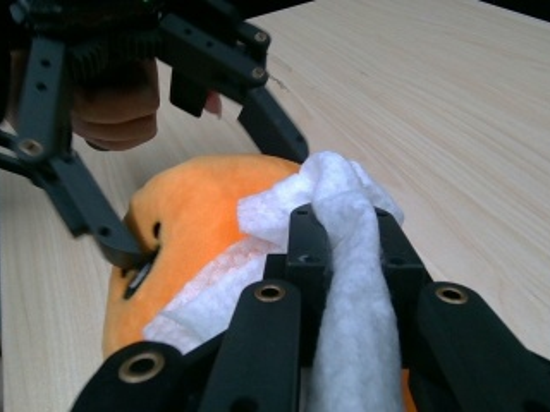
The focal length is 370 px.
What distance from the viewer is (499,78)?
1.160 ft

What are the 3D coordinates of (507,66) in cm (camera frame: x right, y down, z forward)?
(24.0, -14.5, 36.8)

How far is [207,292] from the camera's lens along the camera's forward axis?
10.1cm

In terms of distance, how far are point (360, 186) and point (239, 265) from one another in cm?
4.3

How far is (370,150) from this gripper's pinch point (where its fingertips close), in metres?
0.201

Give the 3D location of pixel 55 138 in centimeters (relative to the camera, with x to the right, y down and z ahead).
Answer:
(-7.3, -2.3, 12.9)

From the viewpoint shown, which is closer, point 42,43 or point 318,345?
point 318,345

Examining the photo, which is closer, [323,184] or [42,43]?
[323,184]

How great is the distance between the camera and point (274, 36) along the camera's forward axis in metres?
0.474

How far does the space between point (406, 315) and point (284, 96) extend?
0.321 meters

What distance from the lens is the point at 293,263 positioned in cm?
7.5

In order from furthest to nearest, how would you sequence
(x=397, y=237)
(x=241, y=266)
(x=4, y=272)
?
1. (x=4, y=272)
2. (x=241, y=266)
3. (x=397, y=237)

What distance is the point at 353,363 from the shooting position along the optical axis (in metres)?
0.062

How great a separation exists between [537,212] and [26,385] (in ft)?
1.023

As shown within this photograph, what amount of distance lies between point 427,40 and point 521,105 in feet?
0.518

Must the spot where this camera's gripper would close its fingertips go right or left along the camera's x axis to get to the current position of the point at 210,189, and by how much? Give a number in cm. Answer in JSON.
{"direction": "left", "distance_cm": 3.8}

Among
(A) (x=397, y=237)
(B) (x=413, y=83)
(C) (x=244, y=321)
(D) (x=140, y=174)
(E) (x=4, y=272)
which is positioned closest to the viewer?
(C) (x=244, y=321)

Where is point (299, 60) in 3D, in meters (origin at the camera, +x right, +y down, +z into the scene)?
(0.029, -0.164, 0.421)

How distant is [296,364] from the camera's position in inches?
2.08

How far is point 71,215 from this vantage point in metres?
0.123

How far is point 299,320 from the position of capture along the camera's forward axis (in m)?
0.062

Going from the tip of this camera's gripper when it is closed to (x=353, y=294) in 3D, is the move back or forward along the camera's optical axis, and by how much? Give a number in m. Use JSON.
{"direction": "back", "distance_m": 0.040}

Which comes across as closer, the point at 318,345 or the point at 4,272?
the point at 318,345

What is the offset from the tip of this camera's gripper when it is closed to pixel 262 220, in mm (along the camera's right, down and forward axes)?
(-20, -2, -1)

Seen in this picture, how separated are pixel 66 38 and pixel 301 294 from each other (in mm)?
141

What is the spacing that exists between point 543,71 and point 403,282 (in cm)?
40.0

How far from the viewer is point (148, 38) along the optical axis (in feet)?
0.532
